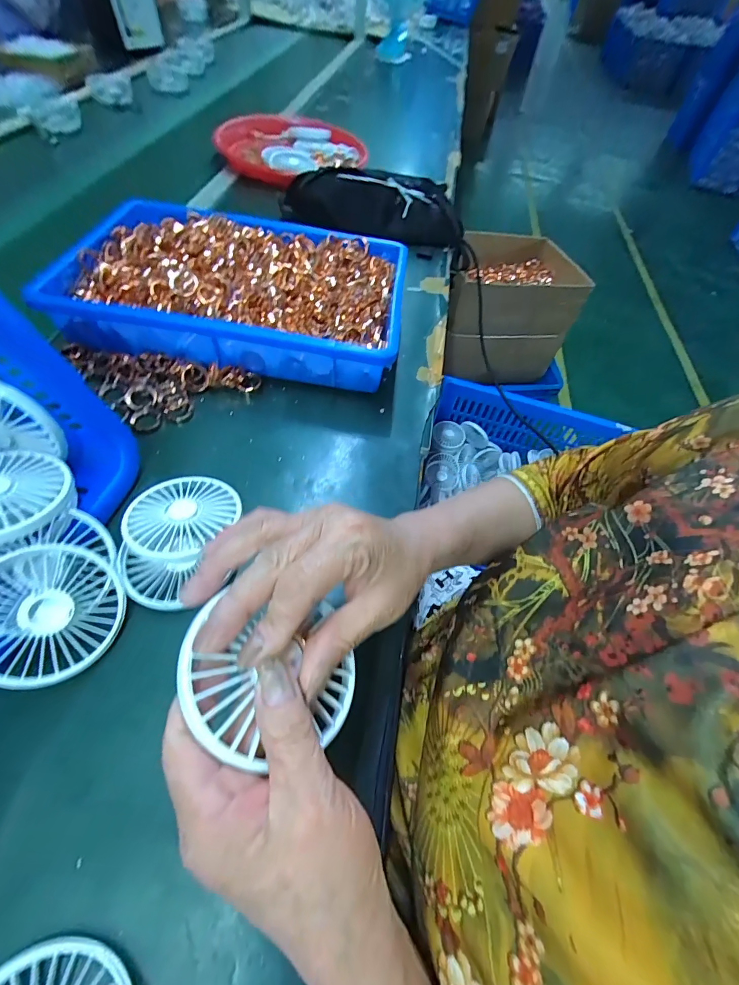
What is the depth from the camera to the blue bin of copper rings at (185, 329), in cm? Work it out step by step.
Edges: (31, 280), (400, 339)
True size parallel to the image plane ≈ 43.9 cm
Size in pixels = √((400 - 31)² + (339 - 280)²) = 374 px
Focal length ≈ 400 px
Depth = focal length × true size / size in pixels = 400 × 43.9 / 374 = 47.0 cm
